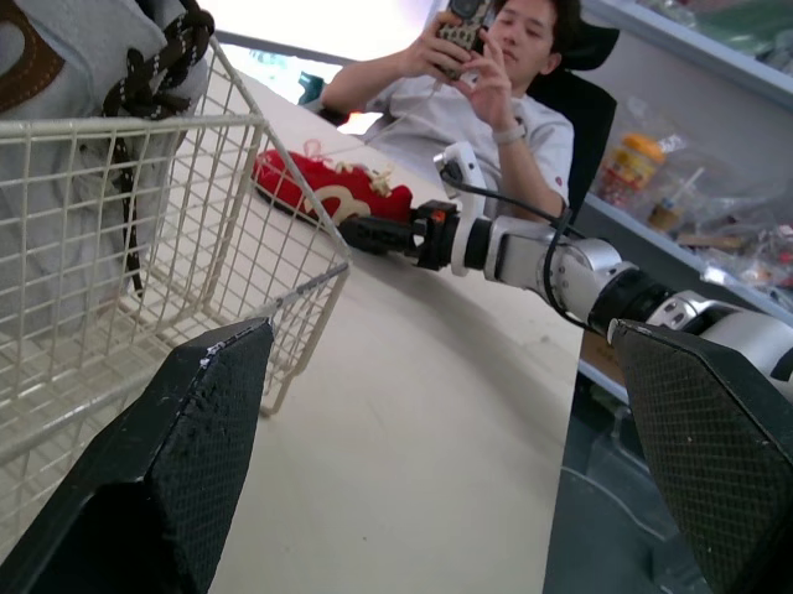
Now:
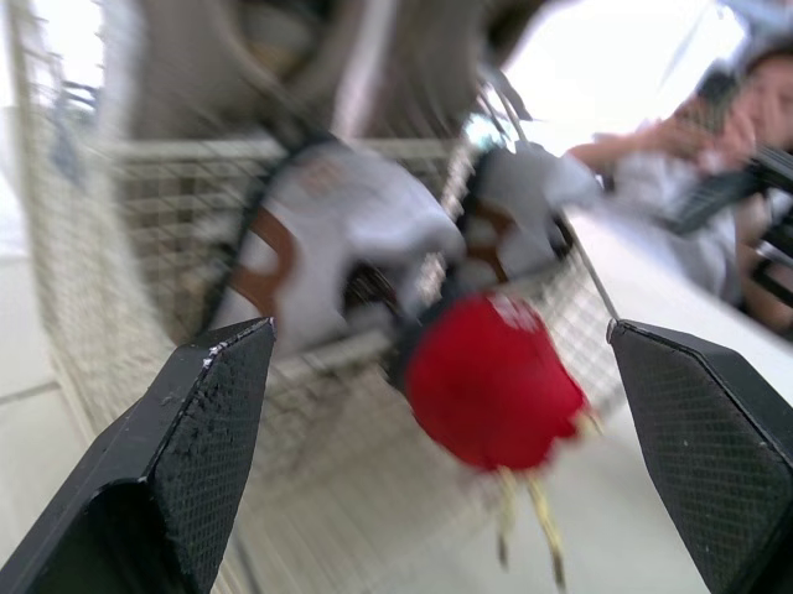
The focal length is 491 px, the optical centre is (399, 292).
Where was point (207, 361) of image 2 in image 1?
on the gripper
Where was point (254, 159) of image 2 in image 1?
out of view
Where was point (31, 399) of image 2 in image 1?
out of view
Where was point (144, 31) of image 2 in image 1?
out of view
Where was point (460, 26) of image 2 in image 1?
out of view
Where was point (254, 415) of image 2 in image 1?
on the gripper
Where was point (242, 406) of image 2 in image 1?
on the gripper
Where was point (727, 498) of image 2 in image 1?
on the gripper
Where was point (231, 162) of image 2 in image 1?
out of view
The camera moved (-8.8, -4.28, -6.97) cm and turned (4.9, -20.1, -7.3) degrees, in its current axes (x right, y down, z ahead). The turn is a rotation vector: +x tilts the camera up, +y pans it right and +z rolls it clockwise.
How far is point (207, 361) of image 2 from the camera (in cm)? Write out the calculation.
Match in image 1: it moves with the camera, so can't triangulate
Estimated depth: about 7.2 cm
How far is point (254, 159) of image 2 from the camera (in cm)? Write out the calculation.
Match in image 1: out of view, so can't triangulate
Estimated depth: about 18.1 cm
